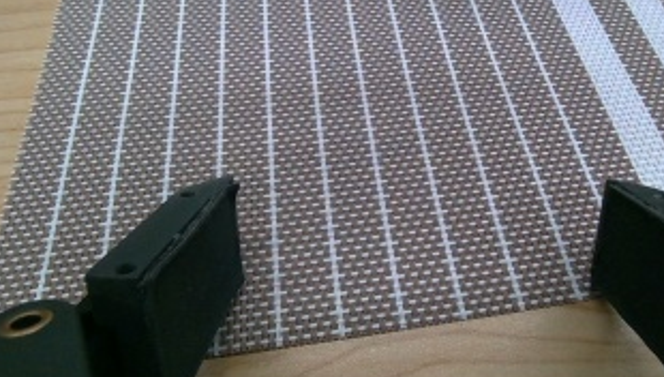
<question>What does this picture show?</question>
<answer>It shows a brown woven mat with white stripes lying on a light wooden surface, with black gripper parts at the left and right edges.</answer>
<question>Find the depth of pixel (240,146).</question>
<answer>123 mm</answer>
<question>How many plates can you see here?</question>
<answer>There are no plates in view.</answer>
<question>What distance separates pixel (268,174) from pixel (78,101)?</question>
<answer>60 mm</answer>
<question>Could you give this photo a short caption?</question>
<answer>Striped woven mat between black gripper fingers</answer>
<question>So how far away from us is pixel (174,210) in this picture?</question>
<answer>81 mm</answer>
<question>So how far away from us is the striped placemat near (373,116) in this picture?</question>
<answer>124 mm</answer>
